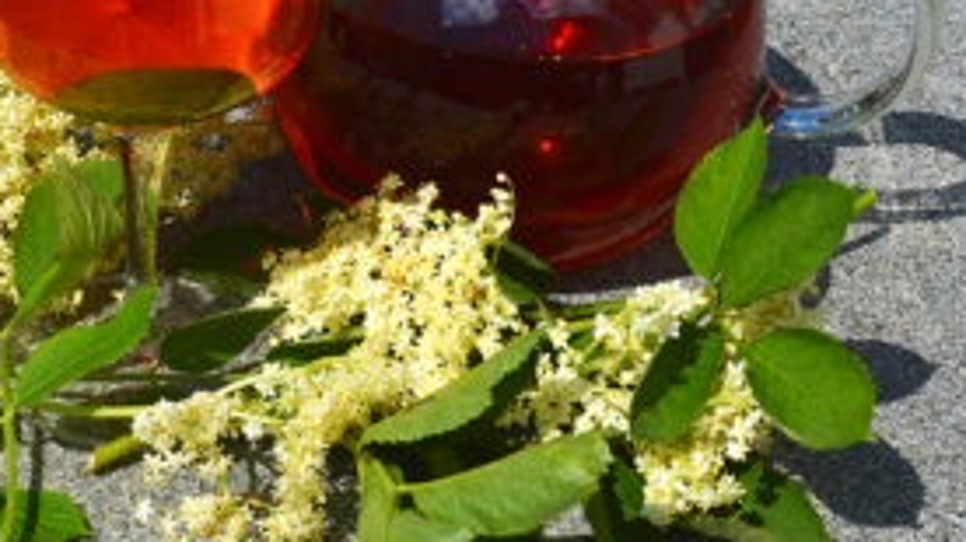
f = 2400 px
> What's the distance to the leaf with serrated edge located at [519, 487] from the camera position?
A) 58.3 cm
B) 155.6 cm
C) 95.2 cm
D) 254.3 cm
A
